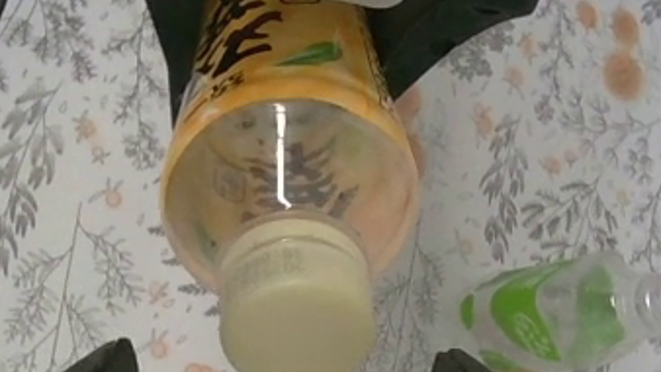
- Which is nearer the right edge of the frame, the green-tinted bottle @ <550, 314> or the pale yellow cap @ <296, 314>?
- The green-tinted bottle.
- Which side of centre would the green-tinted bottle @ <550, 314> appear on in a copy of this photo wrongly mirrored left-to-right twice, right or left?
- Right.
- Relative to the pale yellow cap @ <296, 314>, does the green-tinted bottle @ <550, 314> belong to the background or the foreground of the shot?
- The background.
